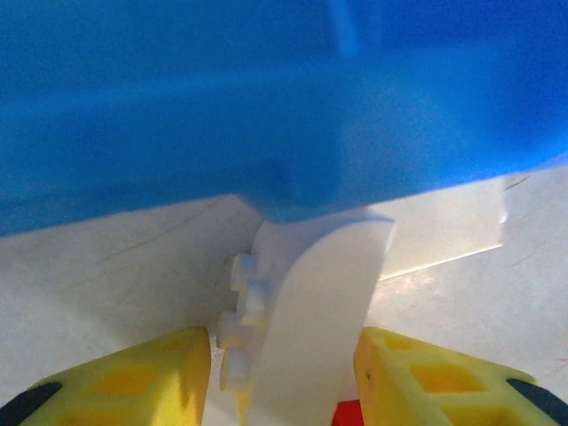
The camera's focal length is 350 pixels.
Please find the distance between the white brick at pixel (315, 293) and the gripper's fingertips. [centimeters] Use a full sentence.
The straight-line distance between the gripper tips and the white brick at pixel (315, 293) is 3.2 cm.
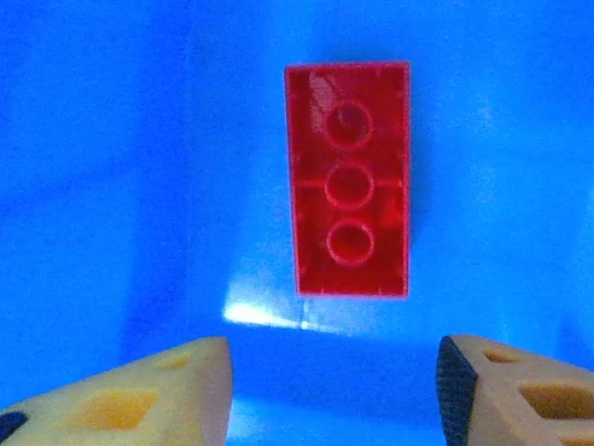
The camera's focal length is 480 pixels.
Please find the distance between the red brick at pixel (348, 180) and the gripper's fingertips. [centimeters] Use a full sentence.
The straight-line distance between the gripper tips and the red brick at pixel (348, 180) is 5.2 cm.
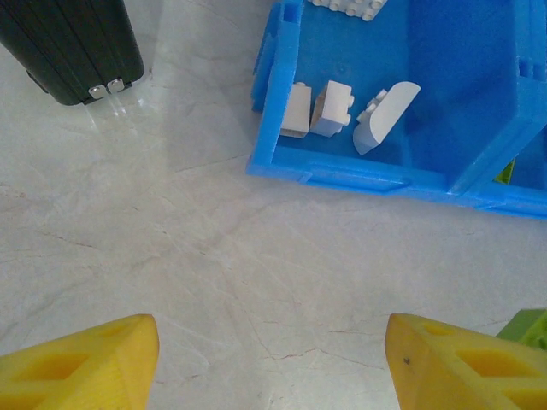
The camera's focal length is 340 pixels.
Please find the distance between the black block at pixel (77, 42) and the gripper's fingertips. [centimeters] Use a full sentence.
The straight-line distance between the gripper tips and the black block at pixel (77, 42) is 18.2 cm.
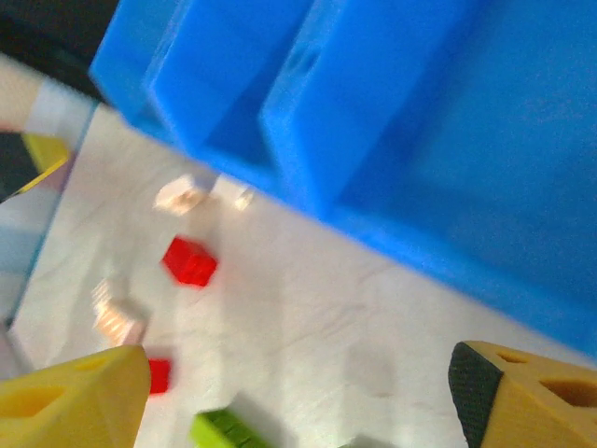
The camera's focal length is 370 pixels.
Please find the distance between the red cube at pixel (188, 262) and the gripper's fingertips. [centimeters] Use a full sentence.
The straight-line distance between the gripper tips and the red cube at pixel (188, 262) is 24.8 cm.
